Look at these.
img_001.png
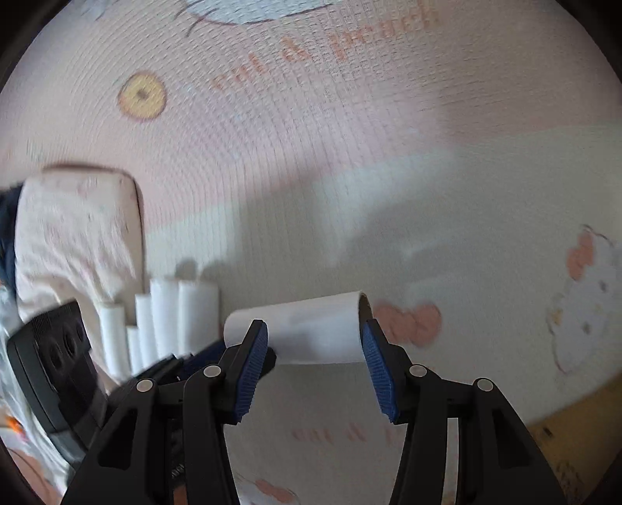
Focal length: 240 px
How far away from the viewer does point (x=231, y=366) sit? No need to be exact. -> 79 mm
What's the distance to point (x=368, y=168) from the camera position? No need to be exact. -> 183 mm
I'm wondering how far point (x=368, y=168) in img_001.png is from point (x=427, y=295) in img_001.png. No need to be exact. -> 111 mm
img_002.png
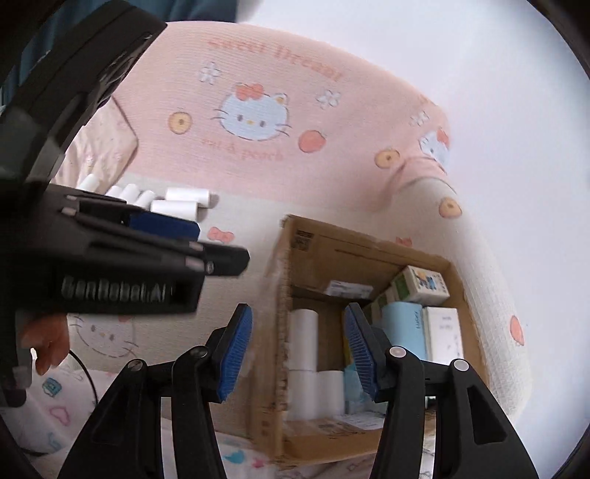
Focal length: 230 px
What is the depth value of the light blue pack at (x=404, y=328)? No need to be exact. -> 249 mm
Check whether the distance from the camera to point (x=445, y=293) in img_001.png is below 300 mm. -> yes
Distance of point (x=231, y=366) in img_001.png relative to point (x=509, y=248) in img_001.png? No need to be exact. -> 194 mm
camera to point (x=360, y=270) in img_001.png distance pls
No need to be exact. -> 177 mm
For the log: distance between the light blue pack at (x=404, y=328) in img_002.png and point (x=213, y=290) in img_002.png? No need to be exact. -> 293 mm
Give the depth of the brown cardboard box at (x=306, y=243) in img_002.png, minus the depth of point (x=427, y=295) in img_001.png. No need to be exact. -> 121 mm
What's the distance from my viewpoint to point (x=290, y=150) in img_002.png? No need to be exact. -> 542 mm
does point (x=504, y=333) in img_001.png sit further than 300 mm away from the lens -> no
